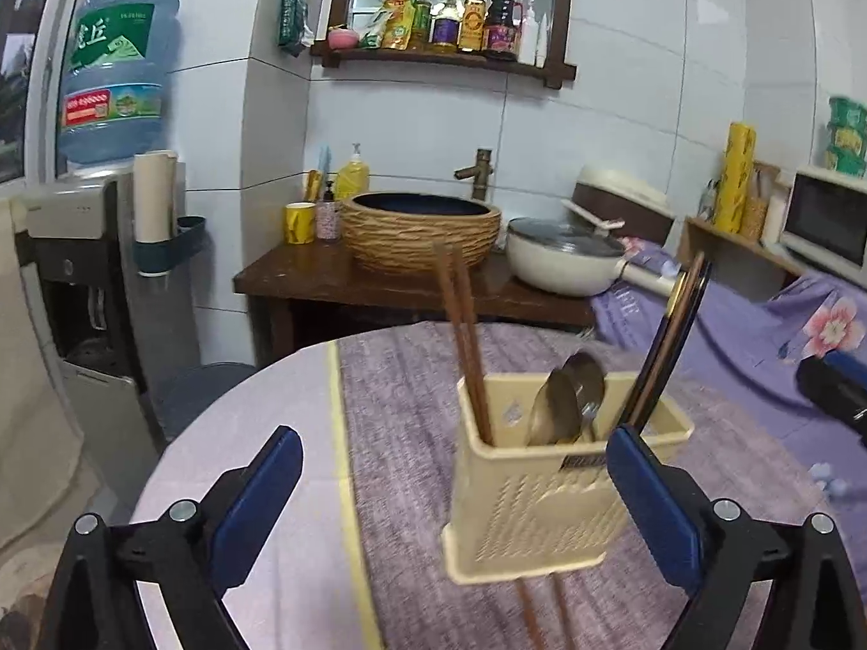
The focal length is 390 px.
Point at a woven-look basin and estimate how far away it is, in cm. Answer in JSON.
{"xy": [390, 231], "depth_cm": 76.1}
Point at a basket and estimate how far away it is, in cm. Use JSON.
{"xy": [532, 511], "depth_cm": 21.1}
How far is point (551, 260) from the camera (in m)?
0.782
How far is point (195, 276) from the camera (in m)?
0.813
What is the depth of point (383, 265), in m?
0.823
